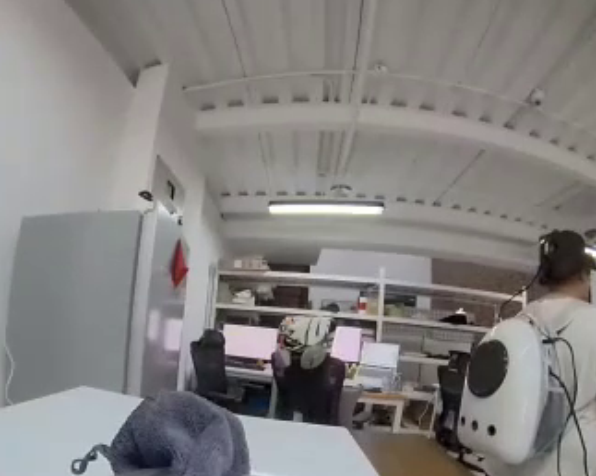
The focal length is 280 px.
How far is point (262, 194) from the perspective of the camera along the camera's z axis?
12.211 ft

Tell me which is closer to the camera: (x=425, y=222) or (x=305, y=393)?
(x=305, y=393)

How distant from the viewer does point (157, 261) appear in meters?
0.782

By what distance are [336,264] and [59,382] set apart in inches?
140.80

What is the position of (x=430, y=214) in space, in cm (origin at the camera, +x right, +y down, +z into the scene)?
(171.7, -34.8, 382.5)

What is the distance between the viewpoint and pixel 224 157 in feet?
9.633

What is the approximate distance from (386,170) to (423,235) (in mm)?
1105

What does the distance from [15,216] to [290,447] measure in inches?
45.98

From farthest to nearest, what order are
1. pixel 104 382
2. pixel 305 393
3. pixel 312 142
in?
pixel 312 142 → pixel 305 393 → pixel 104 382

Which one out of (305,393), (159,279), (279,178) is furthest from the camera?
(279,178)

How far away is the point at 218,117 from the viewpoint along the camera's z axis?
7.529 ft

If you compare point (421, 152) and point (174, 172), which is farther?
point (421, 152)

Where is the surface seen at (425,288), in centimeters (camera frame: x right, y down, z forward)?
(154.1, 53.3, 342.2)

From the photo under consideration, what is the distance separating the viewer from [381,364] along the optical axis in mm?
2644

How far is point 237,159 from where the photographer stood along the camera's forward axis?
2.984 m

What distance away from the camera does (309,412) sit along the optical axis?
1478 mm

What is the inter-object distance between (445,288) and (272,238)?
85.63 inches

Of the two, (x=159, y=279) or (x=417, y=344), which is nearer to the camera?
(x=159, y=279)

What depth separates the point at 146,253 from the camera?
74.2 cm

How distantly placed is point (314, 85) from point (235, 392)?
283.0 centimetres

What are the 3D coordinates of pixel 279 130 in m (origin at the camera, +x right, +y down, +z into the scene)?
(-0.119, -0.880, 2.372)

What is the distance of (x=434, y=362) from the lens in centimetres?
327.5

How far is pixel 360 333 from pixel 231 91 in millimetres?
2536
